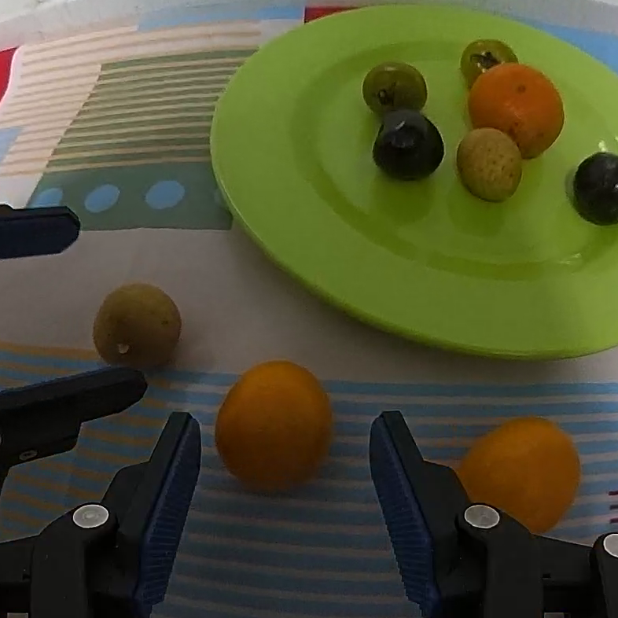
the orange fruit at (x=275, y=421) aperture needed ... 30 millimetres
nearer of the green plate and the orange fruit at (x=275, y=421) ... The orange fruit
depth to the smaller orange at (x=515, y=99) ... 165 millimetres
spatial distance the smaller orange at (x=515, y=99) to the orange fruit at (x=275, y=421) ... 151 millimetres
